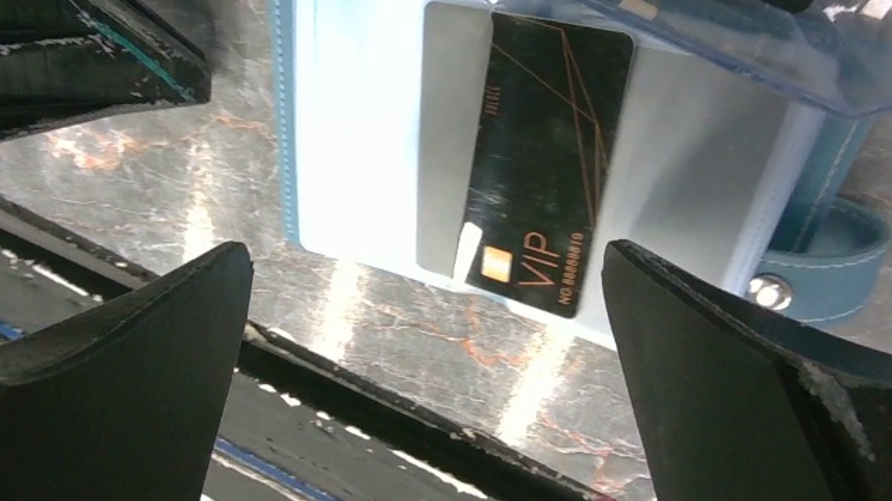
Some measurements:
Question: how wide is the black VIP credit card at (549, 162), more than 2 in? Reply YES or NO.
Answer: NO

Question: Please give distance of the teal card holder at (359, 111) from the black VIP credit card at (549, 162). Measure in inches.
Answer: 2.3 in

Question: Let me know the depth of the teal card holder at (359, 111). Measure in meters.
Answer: 0.179 m

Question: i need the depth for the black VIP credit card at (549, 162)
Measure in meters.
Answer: 0.162 m

